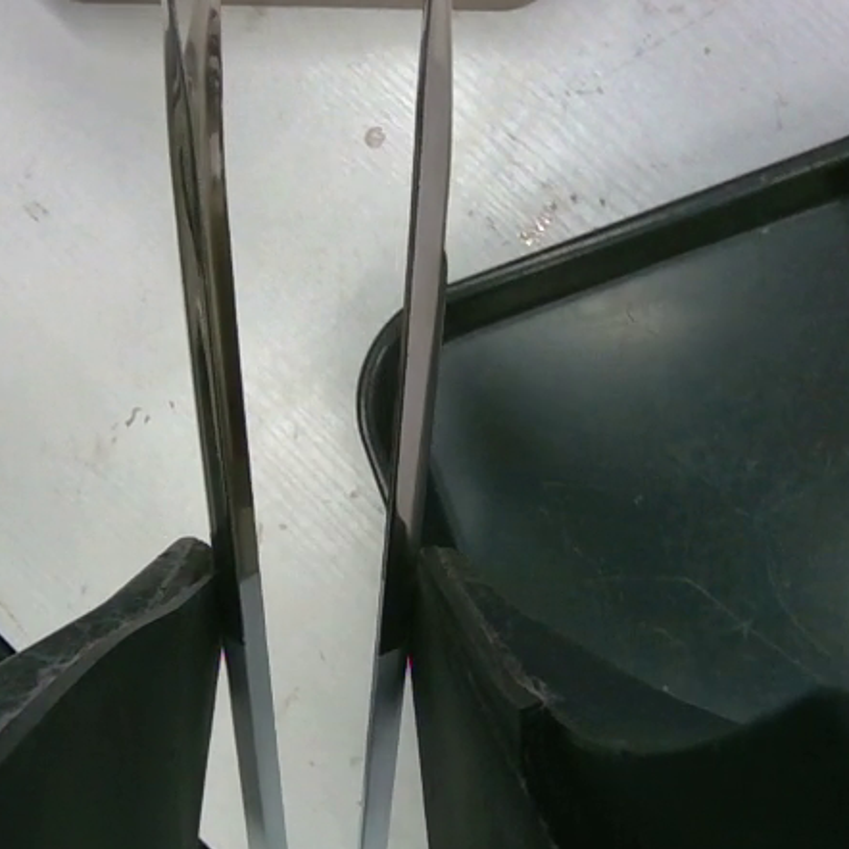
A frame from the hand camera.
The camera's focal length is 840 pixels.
<question>Should the camera pan right to bring the black tray at (694, 498) to the centre of the shot?
[A] no [B] yes</question>
<answer>B</answer>
<question>Does the black tray at (694, 498) come after or before the image centre in a right-to-left scan?
[A] after [B] before</question>
<answer>B</answer>
